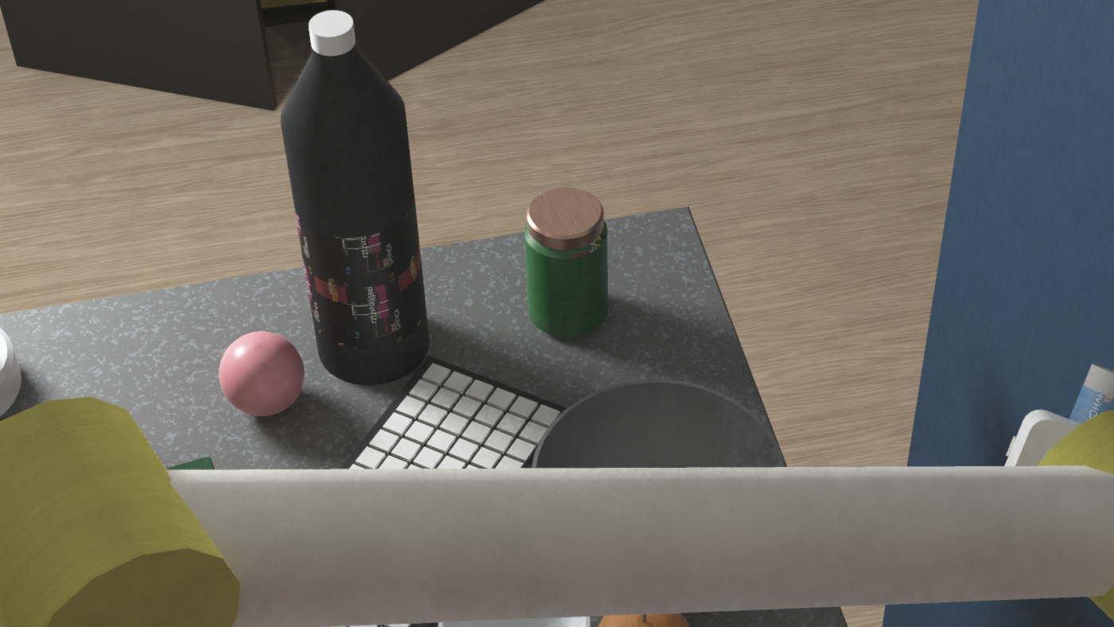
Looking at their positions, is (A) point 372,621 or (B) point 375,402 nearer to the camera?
(A) point 372,621

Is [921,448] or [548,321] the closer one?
[548,321]

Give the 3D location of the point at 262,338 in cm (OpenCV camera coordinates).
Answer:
(-21.9, 1.9, 144.6)

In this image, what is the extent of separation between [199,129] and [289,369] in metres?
1.617

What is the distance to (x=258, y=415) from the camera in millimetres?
1456

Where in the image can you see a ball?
(262, 373)

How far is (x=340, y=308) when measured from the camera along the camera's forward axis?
1.439 meters

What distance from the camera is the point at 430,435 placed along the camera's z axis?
4.716ft

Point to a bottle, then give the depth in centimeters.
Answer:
[355, 210], 136.8 centimeters

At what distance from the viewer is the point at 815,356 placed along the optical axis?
2.609m

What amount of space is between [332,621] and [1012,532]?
345 mm

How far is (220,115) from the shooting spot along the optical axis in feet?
9.866

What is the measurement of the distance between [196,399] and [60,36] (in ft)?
5.561

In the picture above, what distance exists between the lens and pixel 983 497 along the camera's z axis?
0.953 meters

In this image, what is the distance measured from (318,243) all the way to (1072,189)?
0.555 metres

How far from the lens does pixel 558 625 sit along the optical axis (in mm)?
1321

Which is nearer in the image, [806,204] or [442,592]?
[442,592]

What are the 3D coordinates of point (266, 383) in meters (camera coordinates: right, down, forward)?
(-0.215, 0.051, 1.432)

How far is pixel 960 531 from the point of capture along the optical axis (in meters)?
0.939
